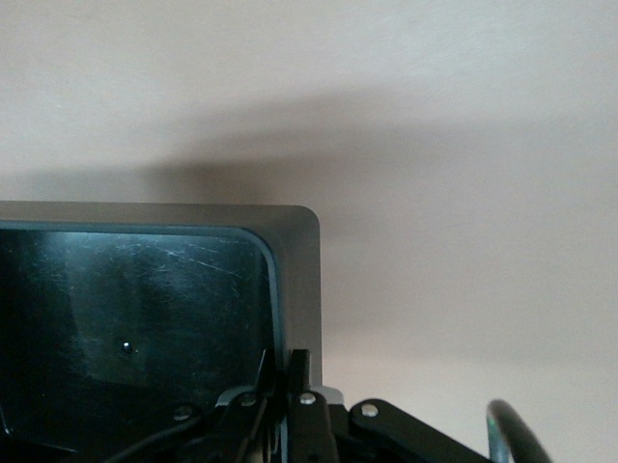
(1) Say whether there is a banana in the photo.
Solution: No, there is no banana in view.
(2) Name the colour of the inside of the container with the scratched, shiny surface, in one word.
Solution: Black
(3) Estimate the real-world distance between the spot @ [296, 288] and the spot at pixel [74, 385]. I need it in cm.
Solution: They're about 25.9 cm apart.
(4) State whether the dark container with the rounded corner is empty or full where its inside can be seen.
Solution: Looks empty
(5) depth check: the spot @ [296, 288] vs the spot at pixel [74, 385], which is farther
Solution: That's the spot at pixel [74, 385].
